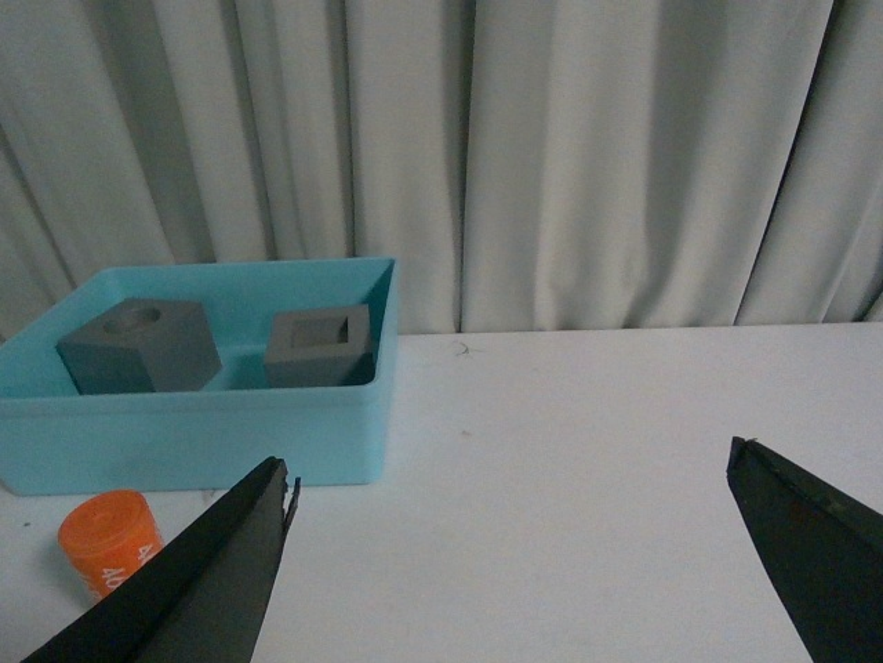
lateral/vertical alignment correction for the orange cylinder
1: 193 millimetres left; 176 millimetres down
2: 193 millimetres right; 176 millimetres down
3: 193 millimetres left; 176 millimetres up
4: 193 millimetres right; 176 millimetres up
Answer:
1: 193 millimetres left; 176 millimetres down
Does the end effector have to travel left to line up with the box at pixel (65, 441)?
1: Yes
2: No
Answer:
1: Yes
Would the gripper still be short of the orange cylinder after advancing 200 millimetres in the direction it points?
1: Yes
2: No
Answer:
2: No
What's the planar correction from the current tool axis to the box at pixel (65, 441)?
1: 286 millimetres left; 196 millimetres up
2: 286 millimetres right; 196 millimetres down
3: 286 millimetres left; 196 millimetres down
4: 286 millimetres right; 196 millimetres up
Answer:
3: 286 millimetres left; 196 millimetres down
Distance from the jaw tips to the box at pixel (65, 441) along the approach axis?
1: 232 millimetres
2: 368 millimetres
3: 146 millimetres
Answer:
1: 232 millimetres
